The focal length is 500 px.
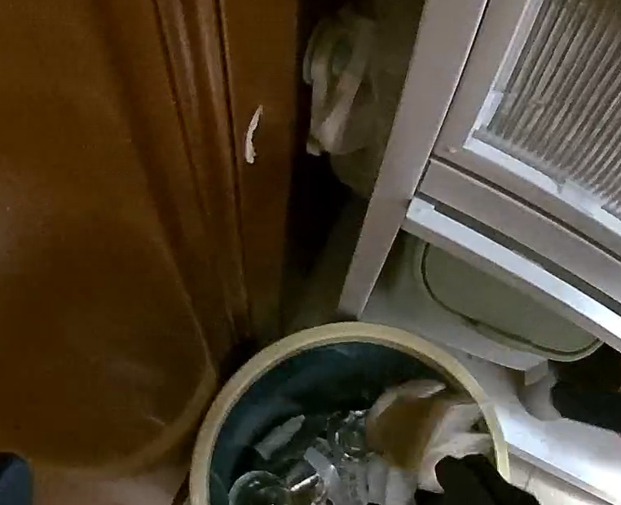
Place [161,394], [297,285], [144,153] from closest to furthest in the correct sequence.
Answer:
[144,153], [161,394], [297,285]

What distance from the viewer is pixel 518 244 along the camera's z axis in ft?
0.761

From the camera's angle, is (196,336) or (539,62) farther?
(196,336)

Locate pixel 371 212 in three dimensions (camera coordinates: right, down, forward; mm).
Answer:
(33, -22, 267)

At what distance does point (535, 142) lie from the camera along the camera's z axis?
0.192 meters

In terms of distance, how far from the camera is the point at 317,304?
1.422ft

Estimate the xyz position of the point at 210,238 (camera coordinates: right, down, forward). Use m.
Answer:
(-0.043, -0.006, 0.213)

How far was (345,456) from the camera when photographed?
449mm

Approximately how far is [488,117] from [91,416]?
0.200 meters

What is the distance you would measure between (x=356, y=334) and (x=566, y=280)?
0.585ft

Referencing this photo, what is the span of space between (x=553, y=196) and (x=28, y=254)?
0.196 meters

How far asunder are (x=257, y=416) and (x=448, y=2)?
1.158 feet

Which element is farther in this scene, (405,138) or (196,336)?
(196,336)

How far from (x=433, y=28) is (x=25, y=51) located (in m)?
0.132

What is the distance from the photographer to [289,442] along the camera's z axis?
45.3 centimetres

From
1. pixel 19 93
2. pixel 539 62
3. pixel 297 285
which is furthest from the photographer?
pixel 297 285

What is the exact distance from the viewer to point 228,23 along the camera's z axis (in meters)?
0.140

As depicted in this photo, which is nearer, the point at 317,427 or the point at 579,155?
the point at 579,155

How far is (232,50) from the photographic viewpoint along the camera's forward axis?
15.1 cm

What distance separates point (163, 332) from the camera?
8.27 inches

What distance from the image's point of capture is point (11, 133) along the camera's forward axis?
0.083m

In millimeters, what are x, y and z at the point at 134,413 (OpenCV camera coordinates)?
(-83, 76, 221)

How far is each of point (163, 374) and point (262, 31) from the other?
0.542 feet
